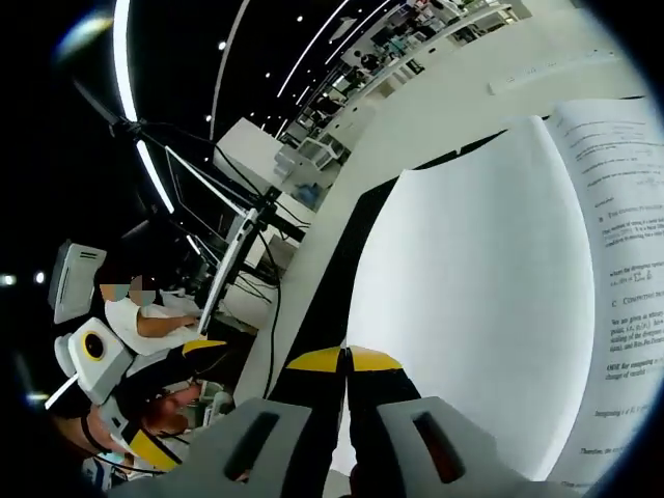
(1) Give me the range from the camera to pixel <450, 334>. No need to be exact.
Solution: 11 cm
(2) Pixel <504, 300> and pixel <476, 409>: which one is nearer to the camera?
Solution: Pixel <476, 409>
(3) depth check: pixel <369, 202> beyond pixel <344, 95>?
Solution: No
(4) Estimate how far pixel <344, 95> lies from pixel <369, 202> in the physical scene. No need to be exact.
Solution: 517 cm
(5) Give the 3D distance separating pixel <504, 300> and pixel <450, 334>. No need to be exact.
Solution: 4 cm
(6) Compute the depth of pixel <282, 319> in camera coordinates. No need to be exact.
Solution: 35 cm
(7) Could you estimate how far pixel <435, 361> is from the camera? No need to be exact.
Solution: 11 cm
